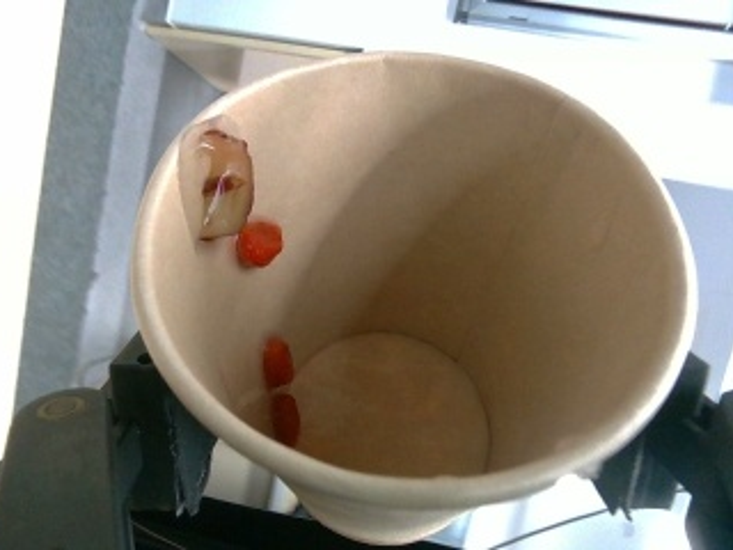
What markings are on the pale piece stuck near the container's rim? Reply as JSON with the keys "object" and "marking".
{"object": "pale piece", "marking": "dark brown edges and a brown patch in the middle"}
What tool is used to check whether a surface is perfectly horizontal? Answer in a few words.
A spirit level
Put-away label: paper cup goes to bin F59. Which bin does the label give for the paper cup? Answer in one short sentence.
The paper cup goes to bin F59.
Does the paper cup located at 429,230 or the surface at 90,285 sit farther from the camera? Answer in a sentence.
It's the surface at 90,285.
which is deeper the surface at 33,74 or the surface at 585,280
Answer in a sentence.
My answer is the surface at 33,74.
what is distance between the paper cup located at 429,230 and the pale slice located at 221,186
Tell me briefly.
Close to 0.066 m.
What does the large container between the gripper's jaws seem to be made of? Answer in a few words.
Paper or thin card
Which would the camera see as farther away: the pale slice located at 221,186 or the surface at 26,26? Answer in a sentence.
The surface at 26,26 is the farther one.
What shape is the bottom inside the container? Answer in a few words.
Round, like a disc
